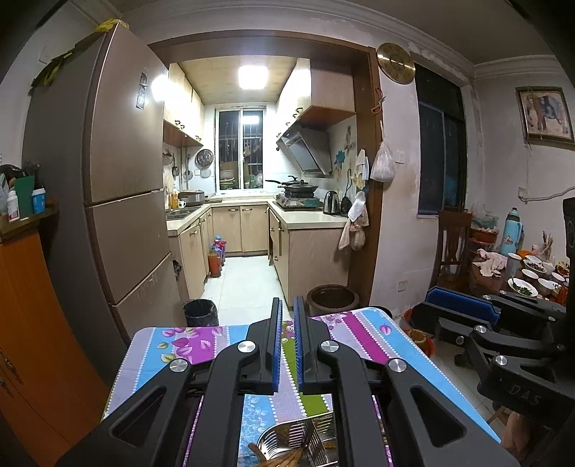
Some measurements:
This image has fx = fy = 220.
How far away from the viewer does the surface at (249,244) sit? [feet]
approximately 10.1 ft

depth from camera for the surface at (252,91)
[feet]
approximately 7.9 ft

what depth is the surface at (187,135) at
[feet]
approximately 6.8 ft

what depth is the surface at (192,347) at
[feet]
approximately 1.6 ft

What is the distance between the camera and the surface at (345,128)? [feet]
approximately 5.4 ft

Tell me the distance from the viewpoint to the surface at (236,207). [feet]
approximately 9.4 ft

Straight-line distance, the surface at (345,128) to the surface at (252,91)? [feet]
approximately 5.3 ft

